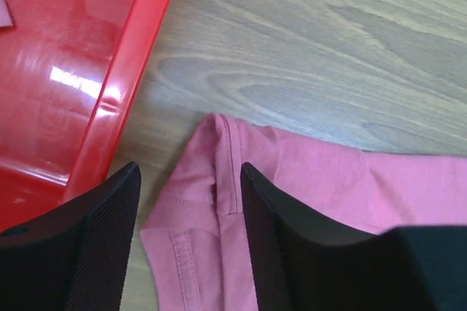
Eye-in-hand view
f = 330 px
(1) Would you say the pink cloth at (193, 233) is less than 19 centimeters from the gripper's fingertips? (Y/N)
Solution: Y.
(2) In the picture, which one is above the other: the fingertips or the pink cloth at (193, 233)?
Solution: The fingertips.
